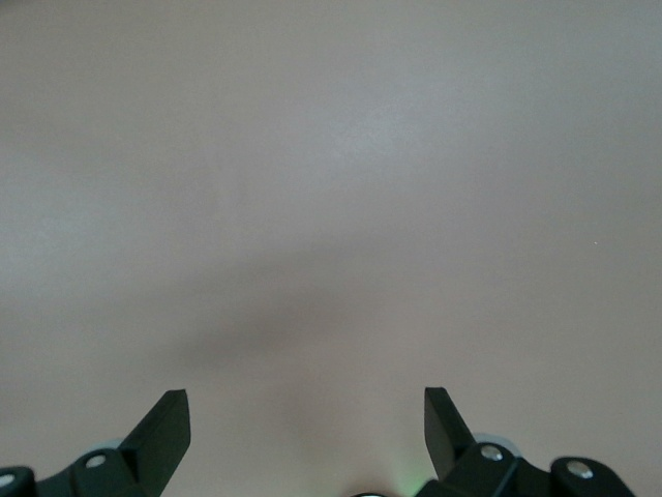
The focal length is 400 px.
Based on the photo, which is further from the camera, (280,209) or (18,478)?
(280,209)

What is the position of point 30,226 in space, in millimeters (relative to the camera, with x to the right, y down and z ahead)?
(-490, -39, 641)

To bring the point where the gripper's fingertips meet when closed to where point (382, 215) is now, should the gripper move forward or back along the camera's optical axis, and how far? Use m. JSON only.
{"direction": "forward", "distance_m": 0.473}

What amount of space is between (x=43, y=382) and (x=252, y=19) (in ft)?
2.275

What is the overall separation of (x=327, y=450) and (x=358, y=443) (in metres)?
0.056

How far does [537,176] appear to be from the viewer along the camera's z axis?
625 mm

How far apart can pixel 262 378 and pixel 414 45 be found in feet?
1.918

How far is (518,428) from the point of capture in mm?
696

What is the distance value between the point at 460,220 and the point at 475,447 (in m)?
0.564

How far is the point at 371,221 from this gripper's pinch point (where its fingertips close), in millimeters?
491

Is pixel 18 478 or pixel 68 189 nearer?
pixel 18 478

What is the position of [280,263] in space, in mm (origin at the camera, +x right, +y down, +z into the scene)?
(-86, 22, 650)

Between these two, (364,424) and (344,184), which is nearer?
(344,184)

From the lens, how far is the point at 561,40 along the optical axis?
0.592 m

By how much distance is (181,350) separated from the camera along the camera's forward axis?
0.674 meters

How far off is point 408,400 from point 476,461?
0.627 m

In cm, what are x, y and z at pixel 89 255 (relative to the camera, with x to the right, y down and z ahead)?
(-39.9, 0.8, 64.8)

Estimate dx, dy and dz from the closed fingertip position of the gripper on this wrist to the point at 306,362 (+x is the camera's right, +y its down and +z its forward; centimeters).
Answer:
(-3.5, 13.1, 51.3)

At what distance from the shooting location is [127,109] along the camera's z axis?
61.1 centimetres

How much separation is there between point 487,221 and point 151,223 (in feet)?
1.764

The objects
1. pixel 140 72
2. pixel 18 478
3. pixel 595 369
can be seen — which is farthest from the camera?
pixel 595 369

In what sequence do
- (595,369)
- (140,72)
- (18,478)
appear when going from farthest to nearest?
(595,369), (140,72), (18,478)

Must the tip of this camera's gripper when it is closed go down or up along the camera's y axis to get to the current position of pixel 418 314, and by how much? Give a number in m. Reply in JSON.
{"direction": "down", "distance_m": 0.046}

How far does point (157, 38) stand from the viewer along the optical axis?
59.4 centimetres

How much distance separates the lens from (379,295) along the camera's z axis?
65.8 cm

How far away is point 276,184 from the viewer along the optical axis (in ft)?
2.066

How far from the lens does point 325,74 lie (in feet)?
1.973
